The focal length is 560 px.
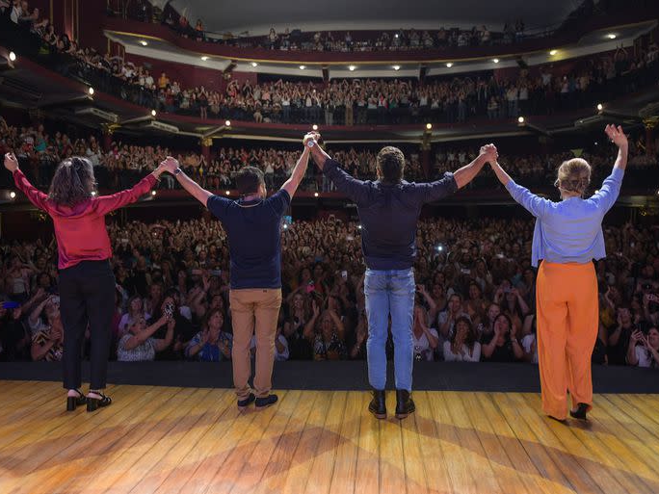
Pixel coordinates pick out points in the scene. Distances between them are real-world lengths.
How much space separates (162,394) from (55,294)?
2857mm

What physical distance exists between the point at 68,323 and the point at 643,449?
359cm

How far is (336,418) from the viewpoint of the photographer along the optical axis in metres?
3.57

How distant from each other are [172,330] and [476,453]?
2.94m

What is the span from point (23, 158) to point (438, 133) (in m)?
16.6

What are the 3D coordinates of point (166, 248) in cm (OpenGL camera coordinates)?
(-306, -4, -1054)

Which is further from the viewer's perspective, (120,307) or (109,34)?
(109,34)

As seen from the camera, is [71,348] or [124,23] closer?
[71,348]

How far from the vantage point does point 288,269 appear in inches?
291

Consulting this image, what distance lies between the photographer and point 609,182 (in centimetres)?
348

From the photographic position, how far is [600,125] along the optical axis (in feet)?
65.6

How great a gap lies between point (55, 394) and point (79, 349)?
53 cm

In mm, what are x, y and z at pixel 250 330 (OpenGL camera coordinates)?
(-524, -559, -3753)

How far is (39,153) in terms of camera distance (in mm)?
12808

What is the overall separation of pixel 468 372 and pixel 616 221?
63.2 ft

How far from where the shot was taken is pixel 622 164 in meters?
3.48

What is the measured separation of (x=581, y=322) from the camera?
3406mm

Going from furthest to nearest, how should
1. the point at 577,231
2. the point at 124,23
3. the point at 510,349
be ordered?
the point at 124,23 > the point at 510,349 > the point at 577,231

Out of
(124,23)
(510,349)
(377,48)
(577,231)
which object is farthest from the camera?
(377,48)

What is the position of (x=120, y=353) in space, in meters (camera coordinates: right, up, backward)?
(-1.85, -0.95, -4.99)

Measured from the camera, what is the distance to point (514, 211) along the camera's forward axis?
24643 mm

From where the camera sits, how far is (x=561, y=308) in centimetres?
342

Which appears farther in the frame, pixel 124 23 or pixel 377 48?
pixel 377 48
